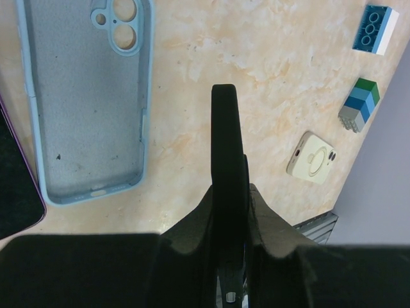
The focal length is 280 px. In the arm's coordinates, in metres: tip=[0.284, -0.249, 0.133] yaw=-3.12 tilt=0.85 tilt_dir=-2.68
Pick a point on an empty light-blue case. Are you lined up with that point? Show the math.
Empty light-blue case: pixel (86, 103)
Spot straight below the gripper: (130, 126)
Error right in the picture ≈ -0.027 m
Error up in the picture ≈ 0.026 m
Picture right, in the arm's axes = (cos(yaw), sin(yaw)) = (cos(-3.12), sin(-3.12)) = (-1.000, -0.022)
Picture up, in the arm's axes = (-sin(yaw), cos(yaw)) = (0.022, -1.000)
Move = error right * picture right + error up * picture up = -0.027 * (-1.000, -0.022) + 0.026 * (0.022, -1.000) = (0.028, -0.025) m
Goal = tip + move = (0.284, -0.249) + (0.028, -0.025) = (0.312, -0.274) m
Distance to move = sqrt(0.028^2 + (-0.025)^2) = 0.038 m
Lined up (within 0.02 m)? 0.038 >= 0.02, so no
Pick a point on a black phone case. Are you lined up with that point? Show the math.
Black phone case: pixel (225, 147)
Spot straight below the gripper: (130, 126)
Error right in the picture ≈ -0.020 m, after correcting for the viewing angle (in raw pixels, the point is right of the landing spot)
Error up in the picture ≈ 0.039 m, after correcting for the viewing angle (in raw pixels, the point is below the landing spot)
Picture right, in the arm's axes = (cos(yaw), sin(yaw)) = (cos(-3.12), sin(-3.12)) = (-1.000, -0.022)
Picture up, in the arm's axes = (-sin(yaw), cos(yaw)) = (0.022, -1.000)
Move = error right * picture right + error up * picture up = -0.020 * (-1.000, -0.022) + 0.039 * (0.022, -1.000) = (0.021, -0.039) m
Goal = tip + move = (0.284, -0.249) + (0.021, -0.039) = (0.305, -0.288) m
Distance to move = sqrt(0.021^2 + (-0.039)^2) = 0.044 m
Lined up (within 0.02 m)? 0.044 >= 0.02, so no
